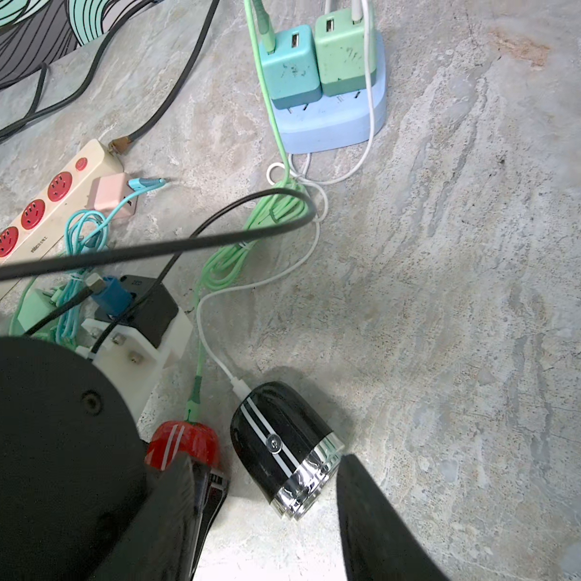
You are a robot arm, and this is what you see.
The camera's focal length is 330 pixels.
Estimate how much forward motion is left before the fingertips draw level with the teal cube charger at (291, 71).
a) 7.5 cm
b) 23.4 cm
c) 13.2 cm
b

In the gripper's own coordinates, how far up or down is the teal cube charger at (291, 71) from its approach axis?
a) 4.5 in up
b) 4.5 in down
a

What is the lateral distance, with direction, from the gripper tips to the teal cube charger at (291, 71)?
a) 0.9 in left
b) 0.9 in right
b

